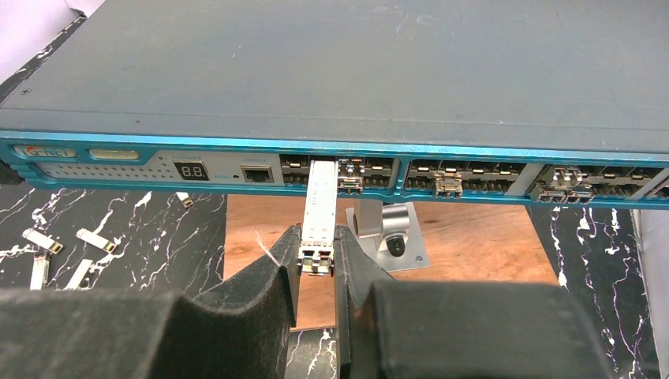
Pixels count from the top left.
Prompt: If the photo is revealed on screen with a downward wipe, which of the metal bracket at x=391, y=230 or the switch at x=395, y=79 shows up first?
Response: the switch

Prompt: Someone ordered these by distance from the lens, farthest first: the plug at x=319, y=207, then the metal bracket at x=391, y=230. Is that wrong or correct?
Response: wrong

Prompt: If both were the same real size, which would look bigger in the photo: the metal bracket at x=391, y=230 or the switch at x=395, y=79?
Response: the switch

